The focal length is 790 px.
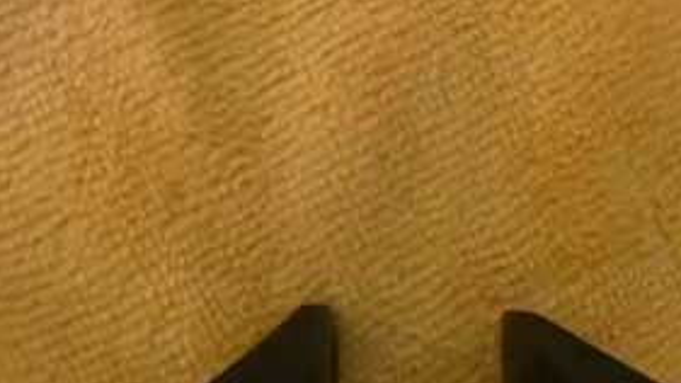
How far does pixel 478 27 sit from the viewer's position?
0.110m

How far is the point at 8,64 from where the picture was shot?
106 millimetres

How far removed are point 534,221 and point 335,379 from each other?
0.114 feet

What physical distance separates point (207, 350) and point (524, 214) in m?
0.047

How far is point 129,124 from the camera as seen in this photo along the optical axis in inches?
4.19

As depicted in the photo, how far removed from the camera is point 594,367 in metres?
0.085

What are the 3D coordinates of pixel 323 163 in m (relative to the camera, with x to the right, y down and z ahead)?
(-0.002, -0.004, 0.108)

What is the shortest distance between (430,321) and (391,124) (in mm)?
27

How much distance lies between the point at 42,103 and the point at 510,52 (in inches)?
2.54

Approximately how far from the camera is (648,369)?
108mm

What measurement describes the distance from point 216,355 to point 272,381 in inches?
1.02

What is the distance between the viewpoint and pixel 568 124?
0.110 m

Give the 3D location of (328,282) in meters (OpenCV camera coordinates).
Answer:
(-0.002, 0.012, 0.107)

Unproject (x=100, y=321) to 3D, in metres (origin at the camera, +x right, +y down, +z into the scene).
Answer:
(-0.032, 0.017, 0.104)

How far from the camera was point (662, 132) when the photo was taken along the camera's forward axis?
11.1cm

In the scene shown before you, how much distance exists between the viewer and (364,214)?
107 millimetres

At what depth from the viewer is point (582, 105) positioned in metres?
0.110
